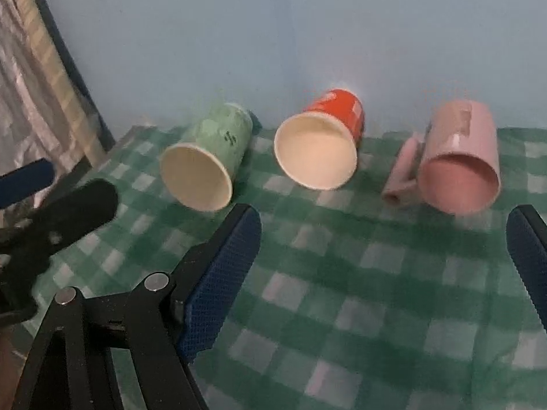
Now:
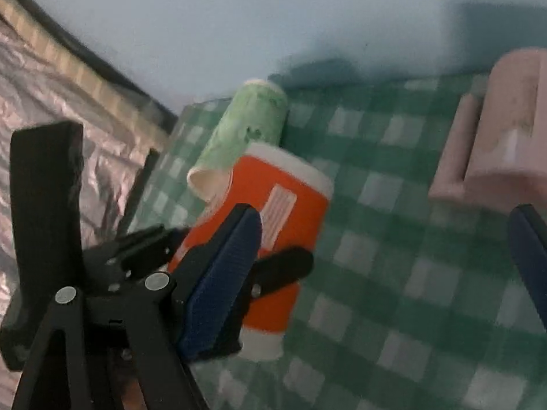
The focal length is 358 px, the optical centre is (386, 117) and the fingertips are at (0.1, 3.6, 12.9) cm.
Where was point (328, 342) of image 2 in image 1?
[283, 311]
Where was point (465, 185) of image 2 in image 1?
[417, 178]
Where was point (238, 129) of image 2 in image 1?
[219, 127]
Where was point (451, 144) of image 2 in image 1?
[400, 161]
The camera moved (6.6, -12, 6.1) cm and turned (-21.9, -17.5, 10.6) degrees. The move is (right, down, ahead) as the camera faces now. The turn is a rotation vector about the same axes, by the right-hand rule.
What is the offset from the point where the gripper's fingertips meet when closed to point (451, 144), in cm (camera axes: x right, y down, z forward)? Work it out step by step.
Match in image 1: (400, 161)
Lens distortion: small
Without the rotation = (400, 161) rotated by (21.9, 17.5, -10.6) degrees = (513, 5)
Shift in y = 5 − 144 = -139 px
Pixels from centre = 5 − 117 = -112 px
Depth = (focal length × move down − pixels from centre × move ahead) ÷ shift = (358 × (-12) − (-112) × 6.1) ÷ (-139) = (-4296 − (-683.2)) ÷ (-139) = -3612.8 ÷ (-139) = 26.0 cm
Right of the camera = (x − centre x) × depth ÷ focal length = (451 − 386) × 26.0 ÷ 358 = 4.7 cm
Down from the camera = (y − centre y) × depth ÷ focal length = (144 − 117) × 26.0 ÷ 358 = 2.0 cm
Offset = (right, down, depth) − fingertips = (4.7, 2.0, 26.0) − (0.1, 3.6, 12.9) = (4.6, -1.6, 13.1) cm
Would closing now pinch that exact spot? no
